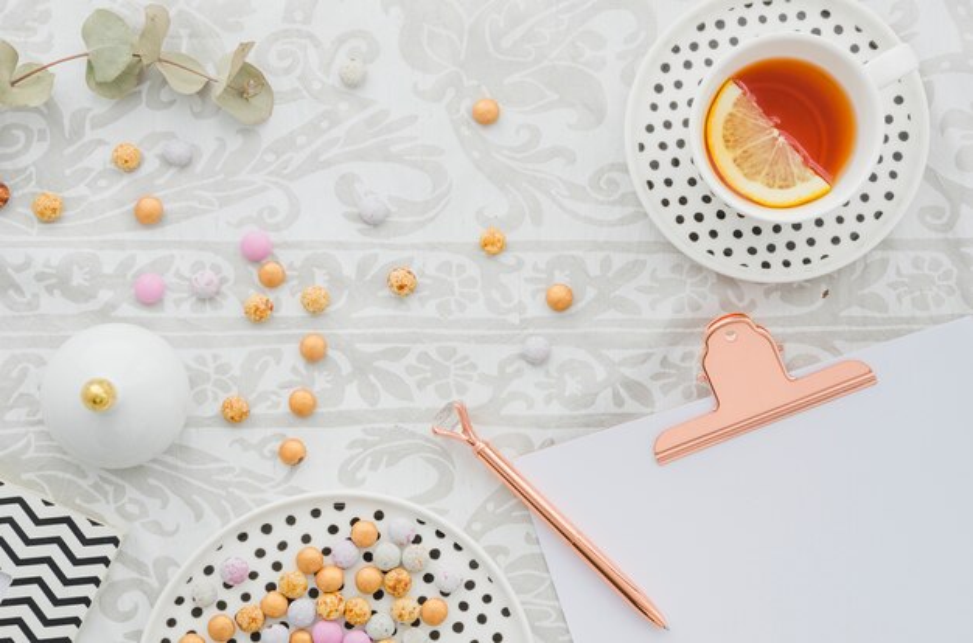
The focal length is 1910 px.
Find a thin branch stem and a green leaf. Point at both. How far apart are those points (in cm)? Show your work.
Thin branch stem: pixel (45, 67), depth: about 85.5 cm
Green leaf: pixel (108, 45), depth: about 85.0 cm
Difference across the image: about 3.0 cm
Depth difference = 85.5 - 85.0 = 0.5 cm
Distance = sqrt(difference across the image^2 + depth difference^2) = sqrt(3.0^2 + 0.5^2) = 3.0 cm
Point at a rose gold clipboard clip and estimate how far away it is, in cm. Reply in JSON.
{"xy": [753, 387], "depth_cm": 86.2}
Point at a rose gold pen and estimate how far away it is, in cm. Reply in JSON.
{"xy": [541, 507], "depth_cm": 85.3}
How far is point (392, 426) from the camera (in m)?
0.867
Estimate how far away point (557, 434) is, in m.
0.870
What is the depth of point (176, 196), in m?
0.868
